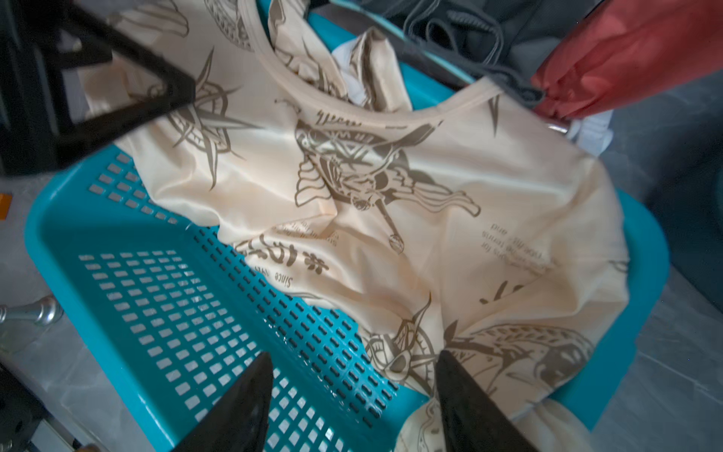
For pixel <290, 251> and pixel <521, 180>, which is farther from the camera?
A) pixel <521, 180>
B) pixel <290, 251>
B
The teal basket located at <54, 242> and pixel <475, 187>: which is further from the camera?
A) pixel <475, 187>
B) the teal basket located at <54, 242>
B
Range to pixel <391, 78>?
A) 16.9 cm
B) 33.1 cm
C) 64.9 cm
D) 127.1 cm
A
